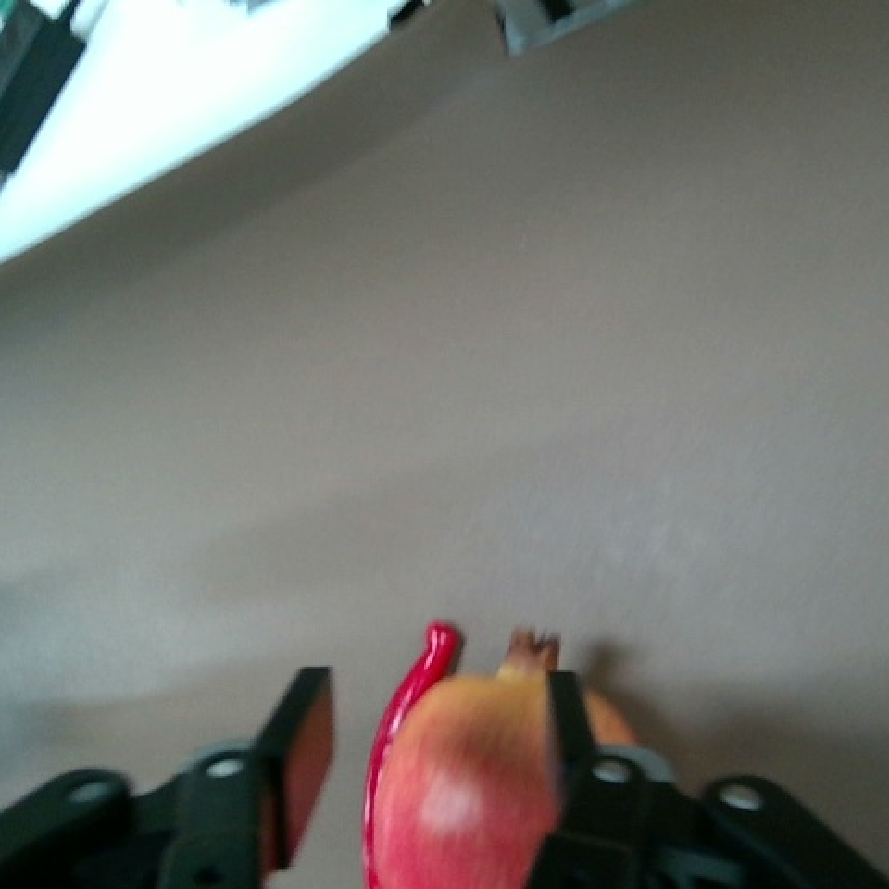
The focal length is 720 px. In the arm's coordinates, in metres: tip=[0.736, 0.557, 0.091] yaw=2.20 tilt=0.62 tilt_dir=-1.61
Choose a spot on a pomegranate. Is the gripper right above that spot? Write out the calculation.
Pomegranate: at (460, 795)
Spot straight below the gripper: (500, 697)
Error right in the image ≈ -0.004 m
Error up in the image ≈ -0.021 m
Image right, in the arm's axes = (cos(yaw), sin(yaw)) = (cos(2.20), sin(2.20)) = (-0.589, 0.808)
Image up, in the arm's axes = (-sin(yaw), cos(yaw)) = (-0.808, -0.589)
Move = error right × image right + error up × image up = -0.004 × (-0.589, 0.808) + (-0.021) × (-0.808, -0.589) = (0.019, 0.009) m
Goal = tip + move = (0.736, 0.557) + (0.019, 0.009) = (0.755, 0.566) m
Distance to move = √(0.019² + 0.009²) = 0.021 m
Lined up (within 0.02 m)? 0.021 ≥ 0.02, so no
